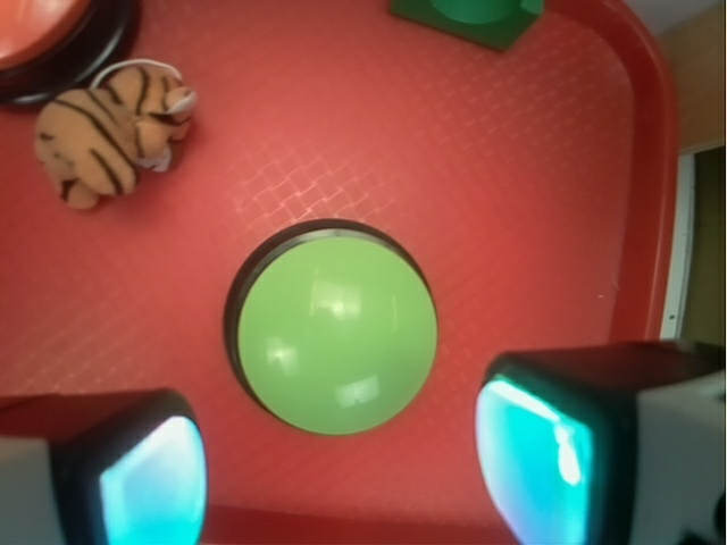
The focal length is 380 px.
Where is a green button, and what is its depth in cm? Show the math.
Location: (336, 328)
Edge pixels: (270, 411), (403, 259)
Apparent span = sqrt((403 - 270)^2 + (411 - 259)^2) = 202 px
Actual span: about 7.0 cm
Distance = focal length * actual span / apparent span = 380 * 7.0 / 202 = 13.2 cm
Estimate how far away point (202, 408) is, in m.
0.16
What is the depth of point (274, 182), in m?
0.16
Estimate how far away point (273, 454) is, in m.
0.16
